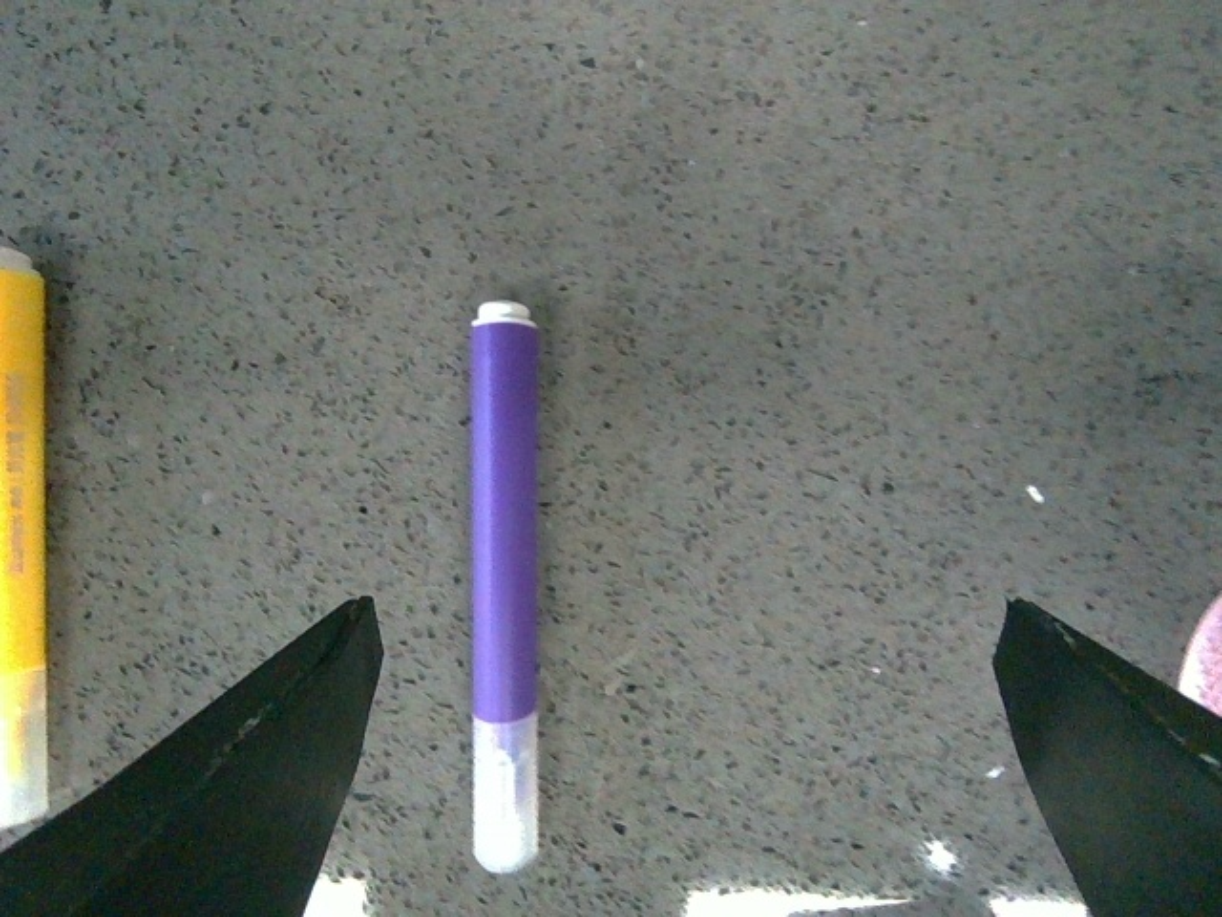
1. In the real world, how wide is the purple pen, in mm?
15 millimeters
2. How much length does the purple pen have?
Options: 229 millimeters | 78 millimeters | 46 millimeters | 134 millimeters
134 millimeters
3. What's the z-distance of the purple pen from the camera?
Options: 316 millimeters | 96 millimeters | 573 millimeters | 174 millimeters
174 millimeters
